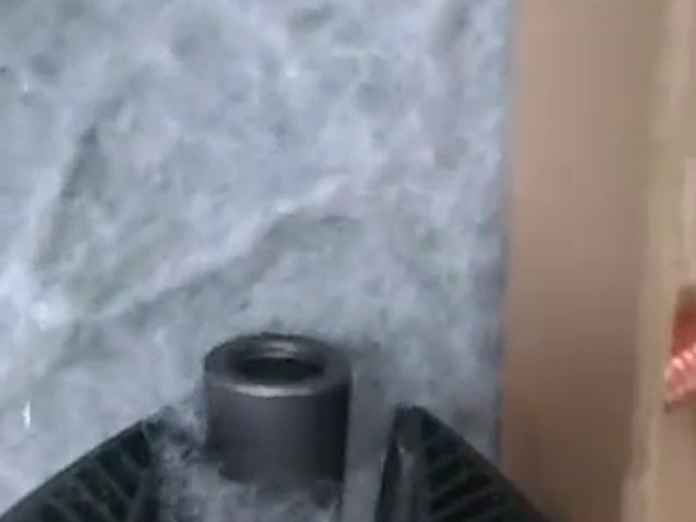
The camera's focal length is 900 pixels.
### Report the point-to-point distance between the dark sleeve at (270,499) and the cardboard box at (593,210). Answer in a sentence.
From the dark sleeve at (270,499) to the cardboard box at (593,210) it is 55 millimetres.

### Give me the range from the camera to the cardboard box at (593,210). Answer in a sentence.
Judging by eye, the cardboard box at (593,210) is 119 millimetres from the camera.

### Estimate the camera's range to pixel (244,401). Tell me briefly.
The distance from the camera to pixel (244,401) is 108 millimetres.

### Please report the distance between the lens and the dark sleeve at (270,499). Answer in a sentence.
Judging by eye, the dark sleeve at (270,499) is 109 millimetres from the camera.

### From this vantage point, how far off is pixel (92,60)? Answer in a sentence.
In this image, the depth of pixel (92,60) is roughly 109 millimetres.

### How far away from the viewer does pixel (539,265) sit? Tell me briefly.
Measured from the camera, pixel (539,265) is 123 millimetres away.

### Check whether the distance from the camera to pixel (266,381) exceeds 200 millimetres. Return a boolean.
False

